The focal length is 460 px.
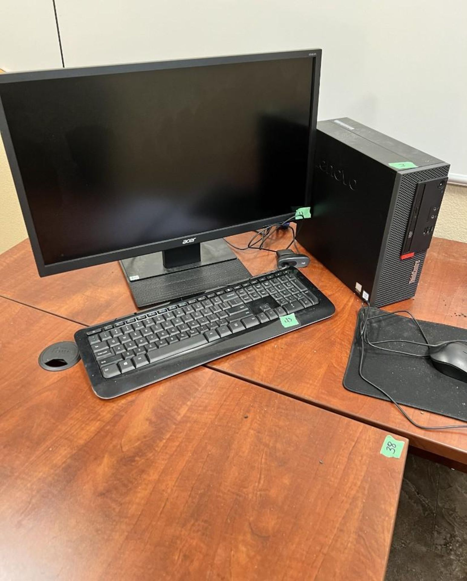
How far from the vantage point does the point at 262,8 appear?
4.01 ft

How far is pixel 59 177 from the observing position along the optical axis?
0.82 meters

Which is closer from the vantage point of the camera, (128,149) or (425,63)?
(128,149)

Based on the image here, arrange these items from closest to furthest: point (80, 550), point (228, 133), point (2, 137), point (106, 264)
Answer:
point (80, 550), point (2, 137), point (228, 133), point (106, 264)

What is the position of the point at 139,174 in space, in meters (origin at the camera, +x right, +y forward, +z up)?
(-0.18, 0.89, 0.23)

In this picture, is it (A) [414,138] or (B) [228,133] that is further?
(A) [414,138]

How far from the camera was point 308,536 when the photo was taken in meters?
0.60

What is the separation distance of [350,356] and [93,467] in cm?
49

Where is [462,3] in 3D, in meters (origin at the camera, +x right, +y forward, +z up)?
(0.52, 1.05, 0.65)

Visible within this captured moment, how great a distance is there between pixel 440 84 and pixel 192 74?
0.67 m

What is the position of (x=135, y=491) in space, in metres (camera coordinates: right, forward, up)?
(-0.14, 0.65, -0.28)

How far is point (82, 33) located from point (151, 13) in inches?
10.0

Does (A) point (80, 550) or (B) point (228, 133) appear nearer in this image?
(A) point (80, 550)

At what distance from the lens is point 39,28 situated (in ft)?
4.80

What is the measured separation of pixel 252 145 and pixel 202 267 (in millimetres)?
300

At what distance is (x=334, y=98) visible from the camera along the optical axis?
1281 mm

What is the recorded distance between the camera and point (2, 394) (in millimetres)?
784

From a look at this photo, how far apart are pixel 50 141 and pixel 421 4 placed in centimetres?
91

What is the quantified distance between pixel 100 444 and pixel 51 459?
0.24 ft

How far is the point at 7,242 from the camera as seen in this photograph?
1964 millimetres

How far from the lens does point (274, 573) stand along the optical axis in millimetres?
565

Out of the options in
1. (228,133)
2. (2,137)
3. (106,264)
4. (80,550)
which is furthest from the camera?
(106,264)

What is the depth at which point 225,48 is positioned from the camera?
1.31 m
